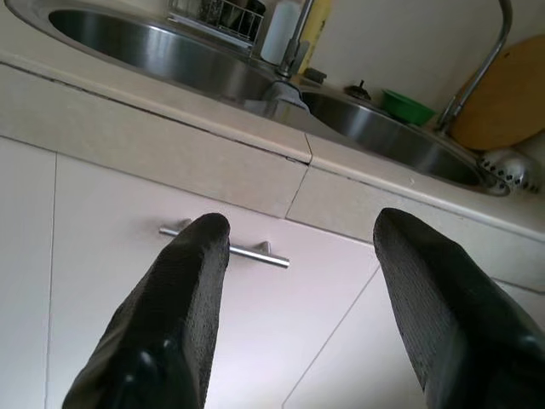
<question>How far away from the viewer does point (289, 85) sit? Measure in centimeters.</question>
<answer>About 64.0 cm.</answer>
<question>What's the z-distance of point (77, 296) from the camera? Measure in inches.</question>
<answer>About 17.3 in.</answer>
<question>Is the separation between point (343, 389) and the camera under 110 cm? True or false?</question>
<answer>True.</answer>
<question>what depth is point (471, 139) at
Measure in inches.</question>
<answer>About 31.2 in.</answer>
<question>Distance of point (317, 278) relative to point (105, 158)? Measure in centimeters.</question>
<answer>About 27.6 cm.</answer>
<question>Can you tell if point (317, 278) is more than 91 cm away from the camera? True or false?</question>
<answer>False.</answer>
